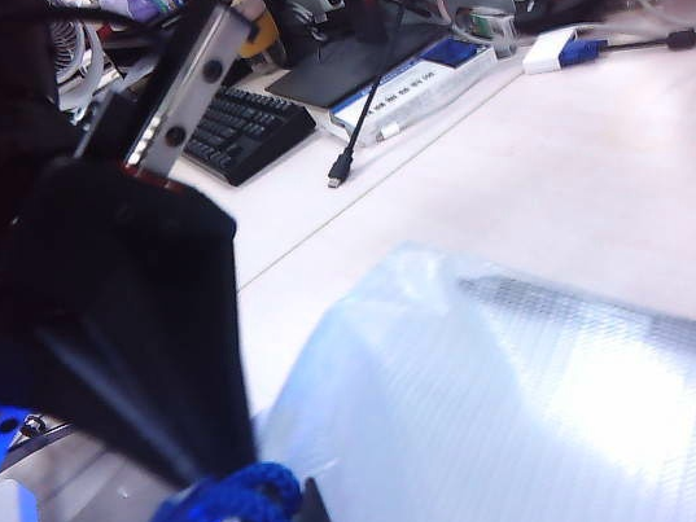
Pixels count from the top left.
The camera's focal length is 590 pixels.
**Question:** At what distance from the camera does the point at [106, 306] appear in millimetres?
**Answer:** About 138mm.

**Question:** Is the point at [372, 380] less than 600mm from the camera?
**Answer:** Yes.

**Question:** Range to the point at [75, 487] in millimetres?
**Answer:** About 1578mm.

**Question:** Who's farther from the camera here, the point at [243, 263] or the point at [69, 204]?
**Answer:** The point at [243, 263].

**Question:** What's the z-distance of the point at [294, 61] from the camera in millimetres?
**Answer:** About 1017mm.

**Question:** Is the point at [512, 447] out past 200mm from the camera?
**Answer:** Yes.

